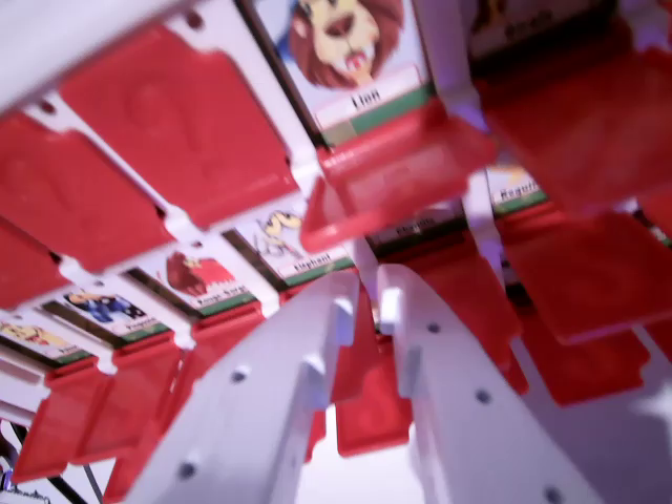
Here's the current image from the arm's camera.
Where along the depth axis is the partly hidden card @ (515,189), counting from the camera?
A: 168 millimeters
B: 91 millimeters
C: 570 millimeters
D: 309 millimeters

B

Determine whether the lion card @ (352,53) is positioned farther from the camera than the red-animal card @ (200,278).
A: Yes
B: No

B

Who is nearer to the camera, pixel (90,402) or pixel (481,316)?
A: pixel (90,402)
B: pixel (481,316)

B

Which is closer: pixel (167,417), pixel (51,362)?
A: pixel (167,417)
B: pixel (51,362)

A

